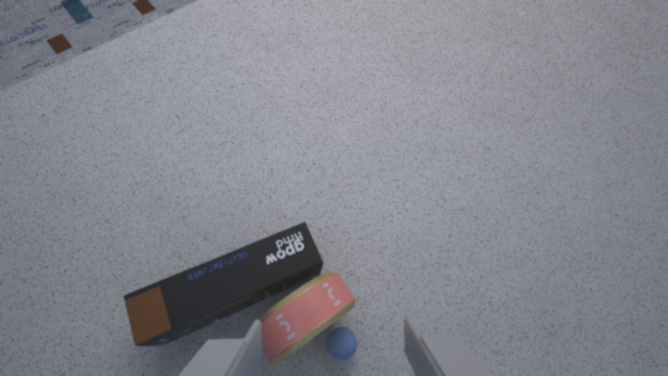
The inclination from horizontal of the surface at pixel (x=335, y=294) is 39 degrees.
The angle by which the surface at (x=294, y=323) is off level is 15 degrees.
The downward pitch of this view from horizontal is 65 degrees.
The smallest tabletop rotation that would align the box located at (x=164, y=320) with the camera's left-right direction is 25 degrees.
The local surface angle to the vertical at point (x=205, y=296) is 90 degrees.
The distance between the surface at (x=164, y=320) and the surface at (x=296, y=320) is 10.4 cm.
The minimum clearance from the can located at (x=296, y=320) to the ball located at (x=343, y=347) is 0.5 cm.
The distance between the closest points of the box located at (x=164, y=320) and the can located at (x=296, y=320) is 0.9 cm.
